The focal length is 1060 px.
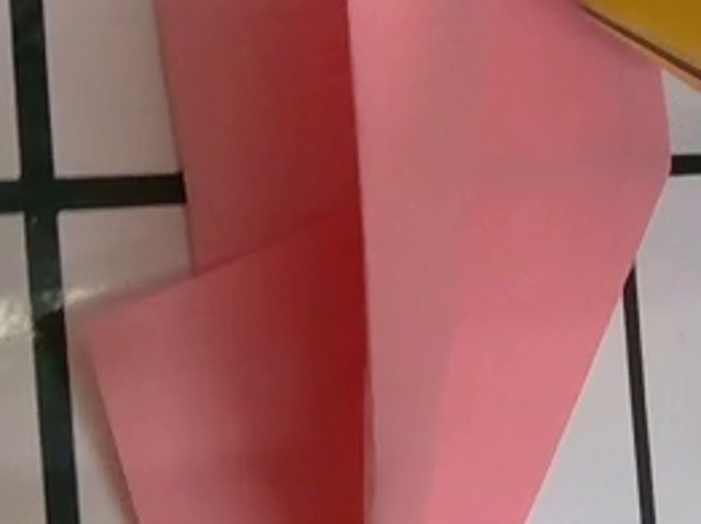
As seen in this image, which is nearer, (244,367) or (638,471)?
(244,367)

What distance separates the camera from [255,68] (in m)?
0.136

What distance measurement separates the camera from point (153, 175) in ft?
0.419

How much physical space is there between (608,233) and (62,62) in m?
0.095

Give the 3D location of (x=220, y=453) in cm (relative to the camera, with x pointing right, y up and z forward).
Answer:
(-1.6, -2.3, 13.2)

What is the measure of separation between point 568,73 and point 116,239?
8.2 centimetres

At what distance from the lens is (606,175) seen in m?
0.175

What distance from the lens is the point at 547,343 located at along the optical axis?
166 mm

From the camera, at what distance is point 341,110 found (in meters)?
0.143

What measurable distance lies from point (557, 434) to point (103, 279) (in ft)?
0.260

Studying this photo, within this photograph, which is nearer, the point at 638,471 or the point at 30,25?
the point at 30,25

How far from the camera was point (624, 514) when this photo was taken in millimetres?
177

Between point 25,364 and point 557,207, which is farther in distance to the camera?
point 557,207

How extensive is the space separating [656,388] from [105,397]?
100mm

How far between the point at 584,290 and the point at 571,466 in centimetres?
2.8

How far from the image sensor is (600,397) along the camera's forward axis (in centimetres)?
17.4

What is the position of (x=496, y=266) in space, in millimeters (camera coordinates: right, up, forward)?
(22, 0, 160)

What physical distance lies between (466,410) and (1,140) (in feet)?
0.250

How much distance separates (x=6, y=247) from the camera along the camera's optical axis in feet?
0.385

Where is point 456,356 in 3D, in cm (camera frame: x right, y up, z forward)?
(1.5, -1.4, 15.4)

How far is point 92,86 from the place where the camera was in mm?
123
